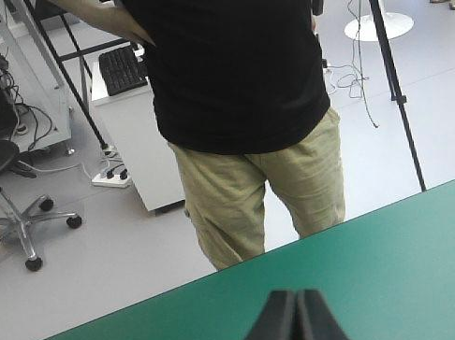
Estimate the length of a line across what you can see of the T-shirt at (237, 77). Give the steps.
Physical span ≈ 32.4 cm
Edges: (149, 77), (322, 77)
Span in the image = 322 - 149 = 173 px
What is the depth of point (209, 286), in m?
0.68
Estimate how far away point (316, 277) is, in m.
0.66
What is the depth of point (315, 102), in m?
0.91
